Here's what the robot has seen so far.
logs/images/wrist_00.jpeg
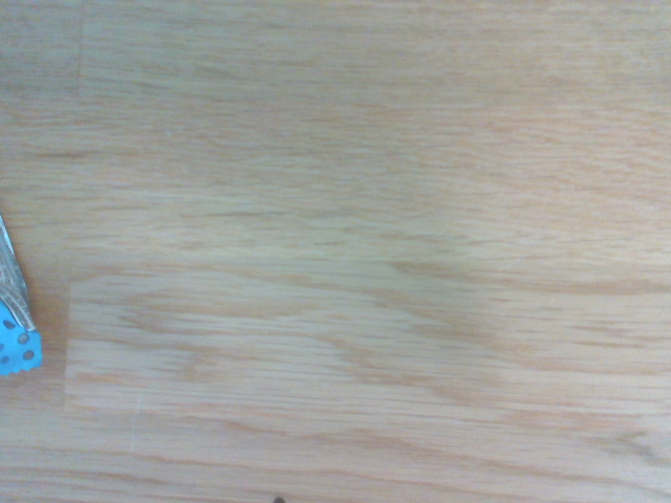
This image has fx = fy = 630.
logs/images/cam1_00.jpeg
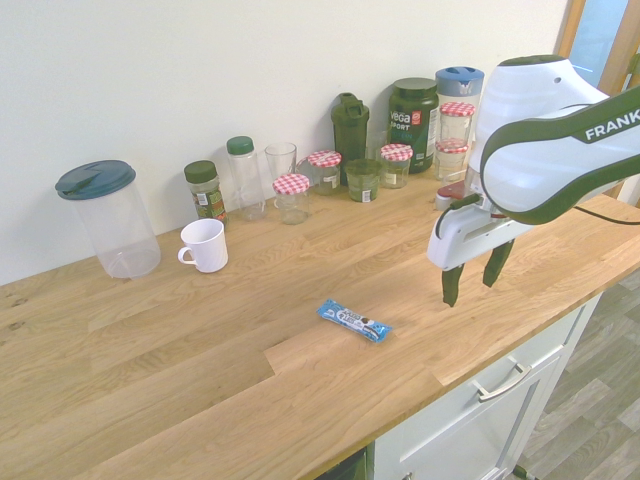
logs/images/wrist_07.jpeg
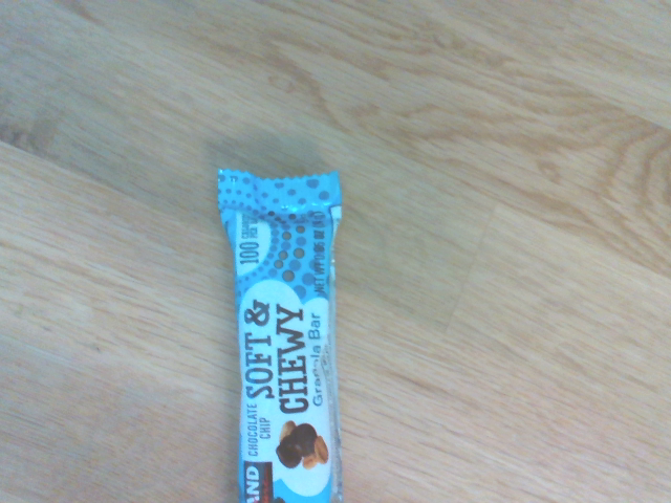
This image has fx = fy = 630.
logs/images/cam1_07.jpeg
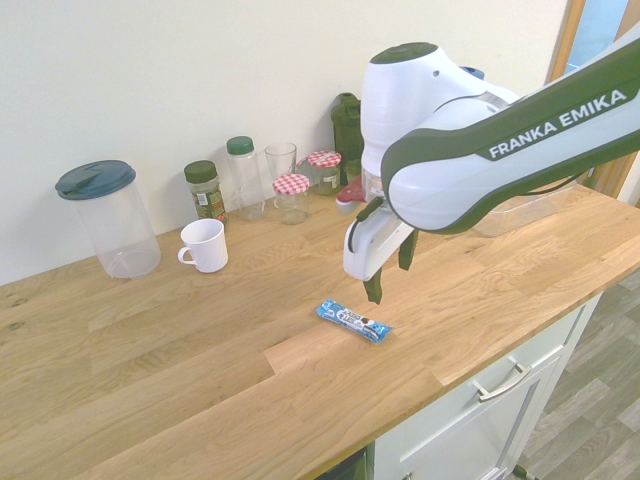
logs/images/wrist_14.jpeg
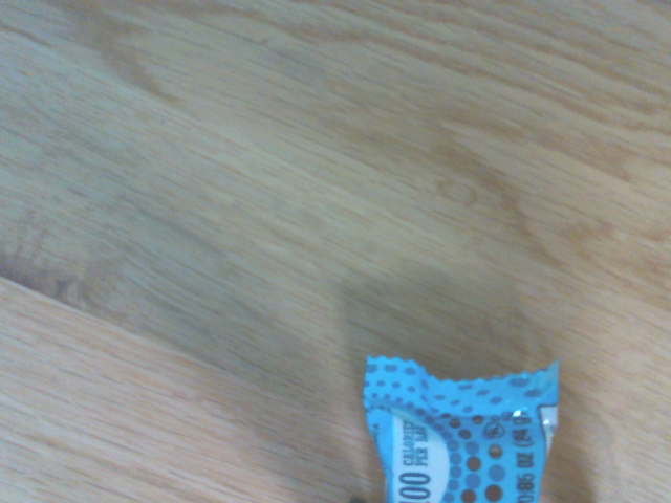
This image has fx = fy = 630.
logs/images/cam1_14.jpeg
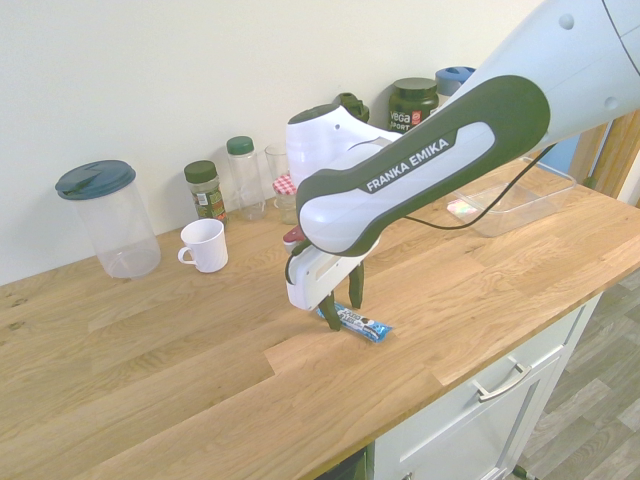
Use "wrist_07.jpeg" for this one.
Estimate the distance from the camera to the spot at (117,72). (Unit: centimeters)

Depth: 21.5cm.

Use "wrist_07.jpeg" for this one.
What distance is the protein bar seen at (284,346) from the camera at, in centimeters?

19.2cm or so.

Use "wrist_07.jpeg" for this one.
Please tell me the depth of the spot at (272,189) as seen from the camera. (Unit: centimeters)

Somewhere near 19.8cm.

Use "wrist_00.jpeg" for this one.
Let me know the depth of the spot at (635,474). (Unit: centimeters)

It's about 20.3cm away.

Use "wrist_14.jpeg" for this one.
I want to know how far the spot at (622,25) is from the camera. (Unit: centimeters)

It's 13.8cm away.

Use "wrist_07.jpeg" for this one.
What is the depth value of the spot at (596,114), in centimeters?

23.0cm or so.

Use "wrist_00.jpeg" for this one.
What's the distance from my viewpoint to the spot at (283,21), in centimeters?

I'd estimate 20.9cm.

